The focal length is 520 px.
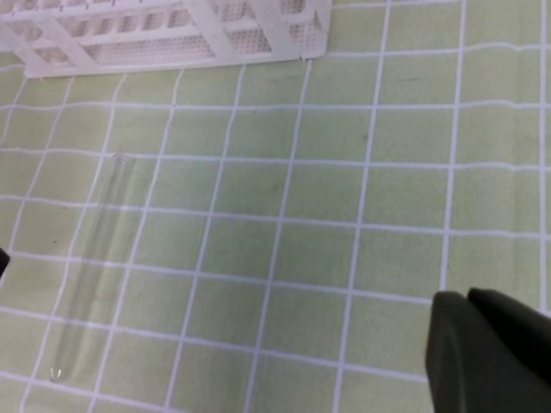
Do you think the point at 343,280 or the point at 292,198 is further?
the point at 292,198

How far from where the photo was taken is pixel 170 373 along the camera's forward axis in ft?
0.987

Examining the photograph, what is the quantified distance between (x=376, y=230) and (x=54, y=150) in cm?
24.3

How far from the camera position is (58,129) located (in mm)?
394

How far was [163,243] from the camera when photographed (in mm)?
333

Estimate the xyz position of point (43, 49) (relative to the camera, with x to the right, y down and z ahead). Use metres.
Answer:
(-0.165, -0.127, 0.391)

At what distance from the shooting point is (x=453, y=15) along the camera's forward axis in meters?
0.328

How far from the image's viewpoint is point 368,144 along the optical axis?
0.315 metres

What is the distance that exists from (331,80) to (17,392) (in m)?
0.277

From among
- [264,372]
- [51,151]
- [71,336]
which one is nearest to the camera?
[264,372]

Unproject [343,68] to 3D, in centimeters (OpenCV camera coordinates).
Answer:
(5.0, -9.8, 33.9)

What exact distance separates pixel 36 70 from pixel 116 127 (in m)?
0.095

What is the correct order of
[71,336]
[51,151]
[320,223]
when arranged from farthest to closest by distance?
[51,151]
[71,336]
[320,223]

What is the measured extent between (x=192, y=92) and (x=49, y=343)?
0.191 m

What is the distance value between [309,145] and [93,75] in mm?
188

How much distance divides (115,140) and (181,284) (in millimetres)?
123

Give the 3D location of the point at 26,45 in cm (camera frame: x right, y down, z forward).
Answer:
(-17.6, -12.9, 38.6)

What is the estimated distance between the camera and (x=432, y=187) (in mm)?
294

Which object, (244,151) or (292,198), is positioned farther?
(244,151)

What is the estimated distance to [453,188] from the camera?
0.953ft

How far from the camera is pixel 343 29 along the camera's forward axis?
34.9cm

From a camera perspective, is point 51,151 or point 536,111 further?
point 51,151

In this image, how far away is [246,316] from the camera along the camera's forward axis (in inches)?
11.81
